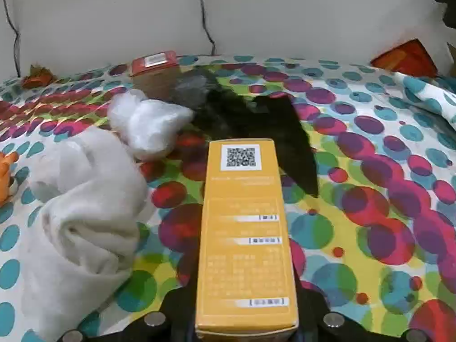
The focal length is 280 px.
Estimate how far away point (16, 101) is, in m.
0.326
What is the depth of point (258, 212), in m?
0.096
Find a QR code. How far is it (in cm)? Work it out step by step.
Pixel: (234, 156)
Endpoints: (221, 157), (260, 157)
Apparent size = 260 − 221 = 39 px
True size ≈ 1.6 cm
Depth = focal length × true size ÷ apparent size = 280 × 1.6 ÷ 39 = 11.5 cm
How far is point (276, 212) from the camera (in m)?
0.096
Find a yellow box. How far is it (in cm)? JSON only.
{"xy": [246, 311], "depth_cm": 7.4}
